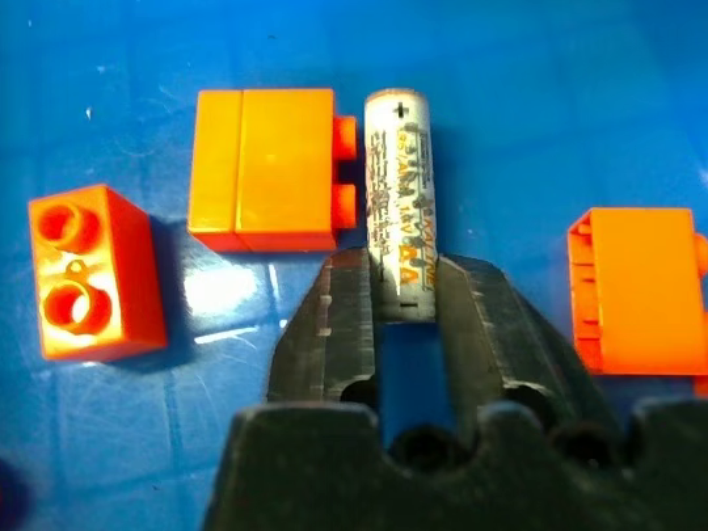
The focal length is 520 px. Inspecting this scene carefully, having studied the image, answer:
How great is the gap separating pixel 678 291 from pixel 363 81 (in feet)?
0.257

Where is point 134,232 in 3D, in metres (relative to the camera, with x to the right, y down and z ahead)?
(-0.044, -0.007, 0.104)

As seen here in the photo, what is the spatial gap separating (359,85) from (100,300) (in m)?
0.071

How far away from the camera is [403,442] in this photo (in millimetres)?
62

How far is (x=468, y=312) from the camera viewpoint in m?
0.089

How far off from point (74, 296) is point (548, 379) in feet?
0.265

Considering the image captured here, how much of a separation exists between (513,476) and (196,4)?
132 mm

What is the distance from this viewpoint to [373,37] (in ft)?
0.404

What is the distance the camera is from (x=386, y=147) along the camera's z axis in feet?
0.372

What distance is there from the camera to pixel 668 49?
4.86 inches

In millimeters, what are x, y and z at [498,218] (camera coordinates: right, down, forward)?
(30, -10, 106)

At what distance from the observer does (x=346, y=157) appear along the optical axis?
11.5cm

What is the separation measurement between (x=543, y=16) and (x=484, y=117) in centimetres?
3.5

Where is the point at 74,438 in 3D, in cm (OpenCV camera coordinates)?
(-5.4, 3.4, 10.1)

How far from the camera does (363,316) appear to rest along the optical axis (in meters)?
0.083

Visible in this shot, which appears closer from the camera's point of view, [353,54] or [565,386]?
[565,386]

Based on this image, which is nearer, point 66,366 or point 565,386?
point 565,386

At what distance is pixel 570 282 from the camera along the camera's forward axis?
4.01 inches

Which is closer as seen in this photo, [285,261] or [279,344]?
[279,344]

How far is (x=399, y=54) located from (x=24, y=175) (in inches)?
3.57

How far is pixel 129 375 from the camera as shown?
0.105 metres
